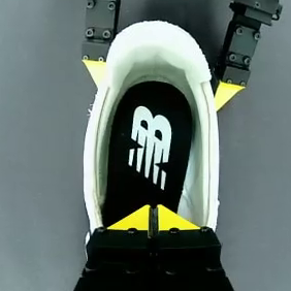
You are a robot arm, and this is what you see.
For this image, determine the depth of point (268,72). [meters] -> 0.182 m
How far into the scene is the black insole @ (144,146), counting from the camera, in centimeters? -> 15.7 cm
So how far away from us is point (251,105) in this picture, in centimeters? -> 18.6 cm
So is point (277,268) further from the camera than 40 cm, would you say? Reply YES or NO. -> NO
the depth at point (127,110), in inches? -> 6.1 in
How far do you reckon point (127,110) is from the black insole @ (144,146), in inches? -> 1.1 in
